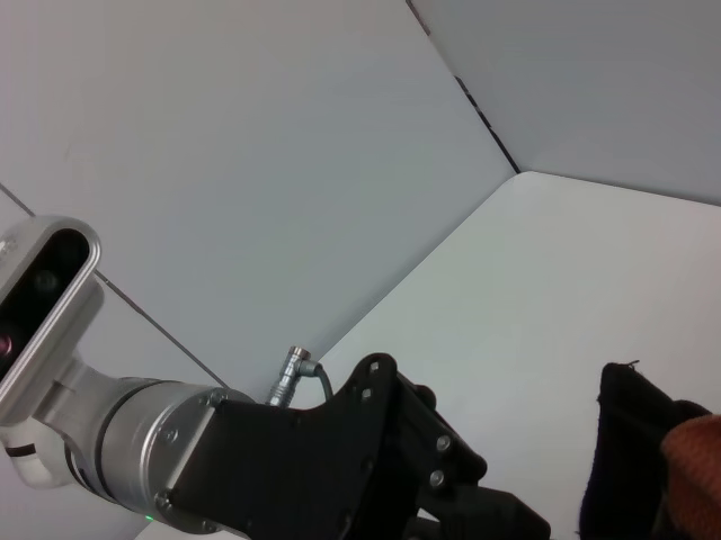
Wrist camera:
From where the picture was taken, point [106, 520] is about 72 centimeters away.
The distance of point [8, 91] from point [105, 33] is about 9 centimeters.
Point [589, 316] lies at roughly 53 centimeters from the camera.
Of the two, point [455, 110] and point [674, 235], the one nearest the camera is point [674, 235].
The estimated depth of point [8, 91] from the camera is 58 centimeters.
Looking through the camera, point [105, 33] is about 59 centimeters away.
